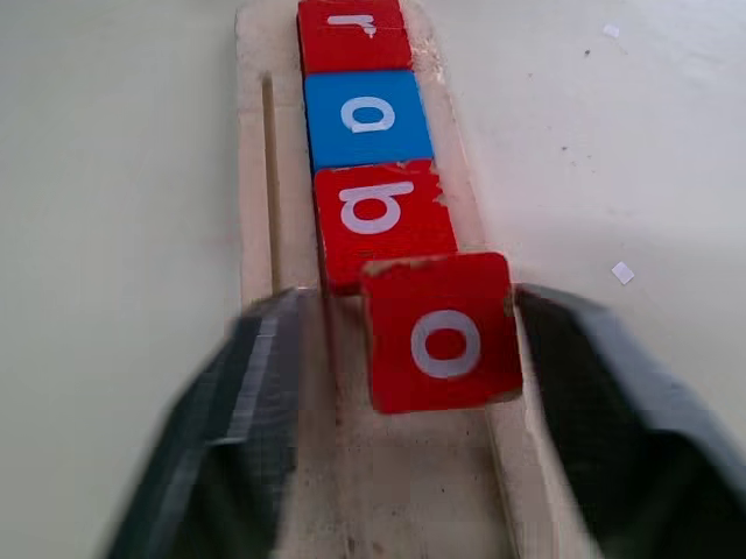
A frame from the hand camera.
<question>Let me know whether the red tile at (441,323) exceeds 6 cm in width.</question>
<answer>No.</answer>
<question>Planning a pinch grasp on the blue block: how wide is it? In cm, please. Leave out the unit.</question>
<answer>3.0</answer>
<question>What's the depth of the red tile at (441,323) in this frame? In cm, please. Leave out the unit.</question>
<answer>9.4</answer>
<question>i need the depth for the blue block
In cm, please. Leave out the unit.</question>
<answer>12.1</answer>
